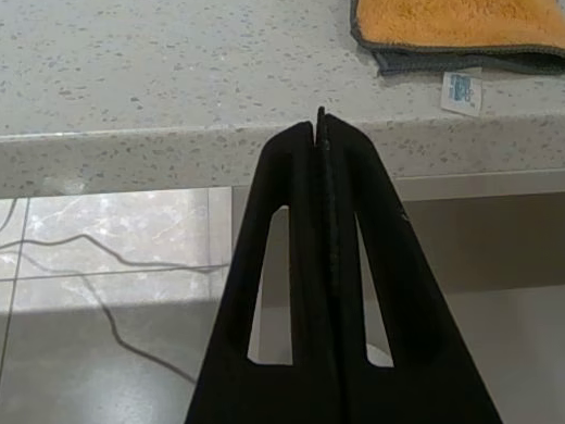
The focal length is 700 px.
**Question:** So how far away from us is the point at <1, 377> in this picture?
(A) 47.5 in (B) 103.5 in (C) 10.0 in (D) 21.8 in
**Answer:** A

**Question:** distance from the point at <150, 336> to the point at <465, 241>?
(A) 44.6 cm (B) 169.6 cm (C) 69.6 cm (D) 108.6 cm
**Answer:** C

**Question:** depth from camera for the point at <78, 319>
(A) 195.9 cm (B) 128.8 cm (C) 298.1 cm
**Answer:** B

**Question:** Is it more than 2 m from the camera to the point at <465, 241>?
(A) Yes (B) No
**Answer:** B

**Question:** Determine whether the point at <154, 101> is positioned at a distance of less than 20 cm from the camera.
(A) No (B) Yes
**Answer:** A

